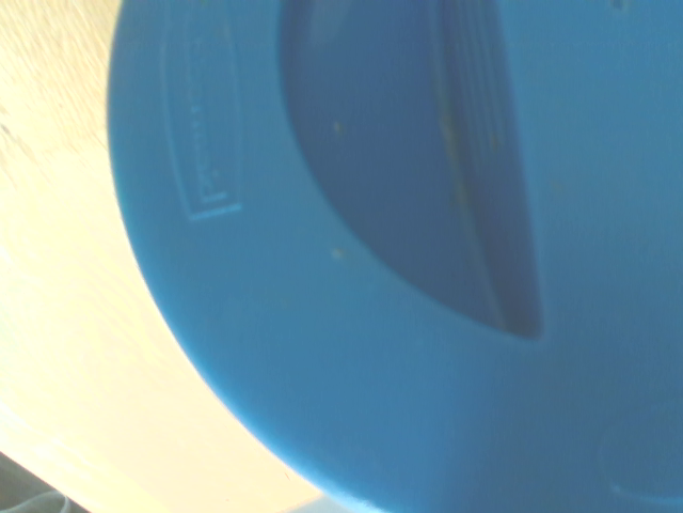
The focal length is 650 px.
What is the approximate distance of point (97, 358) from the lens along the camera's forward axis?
40.4cm

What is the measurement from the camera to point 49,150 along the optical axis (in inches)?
11.39
